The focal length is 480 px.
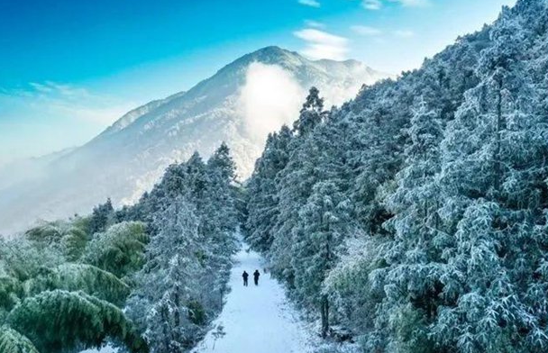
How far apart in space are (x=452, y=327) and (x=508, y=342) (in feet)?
4.24

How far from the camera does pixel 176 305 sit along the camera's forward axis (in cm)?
2329

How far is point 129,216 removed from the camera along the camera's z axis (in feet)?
231

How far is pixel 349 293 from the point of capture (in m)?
25.2

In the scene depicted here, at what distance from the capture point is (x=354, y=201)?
2946 centimetres

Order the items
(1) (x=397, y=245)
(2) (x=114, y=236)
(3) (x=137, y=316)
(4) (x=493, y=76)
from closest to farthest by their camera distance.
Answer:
(4) (x=493, y=76) → (1) (x=397, y=245) → (2) (x=114, y=236) → (3) (x=137, y=316)

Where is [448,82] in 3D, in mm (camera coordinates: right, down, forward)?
(21828, -11788, 60061)

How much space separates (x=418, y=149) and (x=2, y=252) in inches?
485

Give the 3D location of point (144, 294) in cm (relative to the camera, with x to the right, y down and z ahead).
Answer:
(-663, 603, 2465)

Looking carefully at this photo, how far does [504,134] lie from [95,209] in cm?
6452

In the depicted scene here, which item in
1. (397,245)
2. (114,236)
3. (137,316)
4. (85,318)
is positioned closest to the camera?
(85,318)

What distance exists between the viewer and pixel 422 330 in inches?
514

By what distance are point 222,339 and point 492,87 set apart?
2015cm

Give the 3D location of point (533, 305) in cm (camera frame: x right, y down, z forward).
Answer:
(621, 310, 1151)

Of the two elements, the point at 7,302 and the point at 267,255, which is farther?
the point at 267,255

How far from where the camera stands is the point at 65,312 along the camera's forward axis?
9.32m

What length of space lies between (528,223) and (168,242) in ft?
55.3

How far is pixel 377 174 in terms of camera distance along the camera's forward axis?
2721 centimetres

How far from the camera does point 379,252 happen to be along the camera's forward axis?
637 inches

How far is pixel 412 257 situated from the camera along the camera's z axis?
13.4 m

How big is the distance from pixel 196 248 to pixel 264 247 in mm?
25981

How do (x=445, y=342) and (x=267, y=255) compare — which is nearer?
(x=445, y=342)

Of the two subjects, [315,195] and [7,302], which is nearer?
[7,302]
